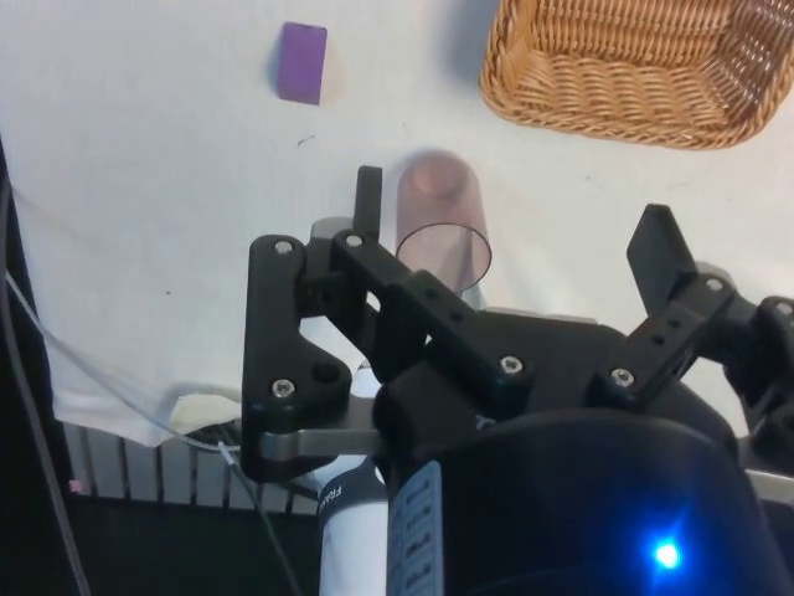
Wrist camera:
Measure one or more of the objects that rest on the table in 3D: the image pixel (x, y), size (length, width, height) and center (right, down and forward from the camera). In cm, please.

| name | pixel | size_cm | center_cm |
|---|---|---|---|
| purple block | [302, 46] | [4.6, 3.0, 3.1] | [-6.5, -15.8, 52.0] |
| clear pink plastic cup | [442, 231] | [9.6, 6.6, 10.0] | [3.4, -5.0, 57.8] |

